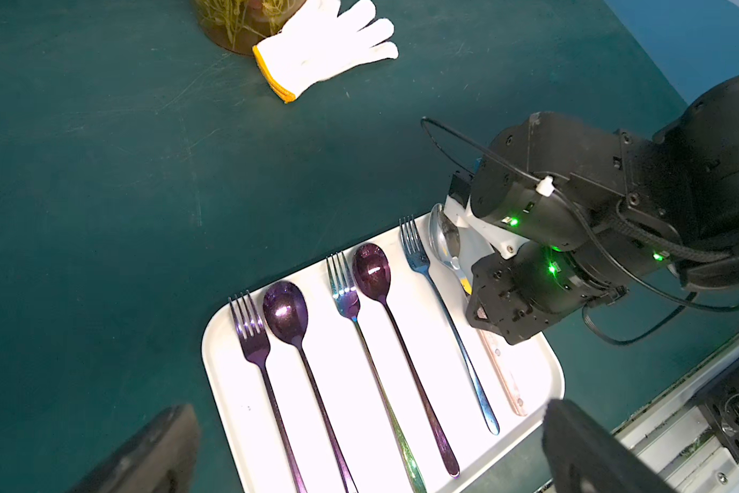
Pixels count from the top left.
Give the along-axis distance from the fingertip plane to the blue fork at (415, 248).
~26.0 centimetres

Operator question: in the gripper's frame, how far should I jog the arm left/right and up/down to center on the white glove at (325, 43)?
Left by 5.6 centimetres / up by 4.9 centimetres

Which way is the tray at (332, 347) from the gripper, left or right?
Left

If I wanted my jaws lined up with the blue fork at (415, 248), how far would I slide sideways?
Right by 4.7 centimetres

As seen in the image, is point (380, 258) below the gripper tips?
No

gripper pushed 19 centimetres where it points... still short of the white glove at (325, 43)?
Yes

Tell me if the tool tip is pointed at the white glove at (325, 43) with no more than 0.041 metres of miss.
No

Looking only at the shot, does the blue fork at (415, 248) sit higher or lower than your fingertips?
Higher

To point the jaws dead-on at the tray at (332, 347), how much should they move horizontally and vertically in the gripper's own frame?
Left by 3.5 centimetres / down by 17.6 centimetres

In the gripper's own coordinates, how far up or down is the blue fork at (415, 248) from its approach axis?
Down by 13.0 centimetres

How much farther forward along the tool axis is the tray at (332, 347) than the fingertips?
~17.9 centimetres

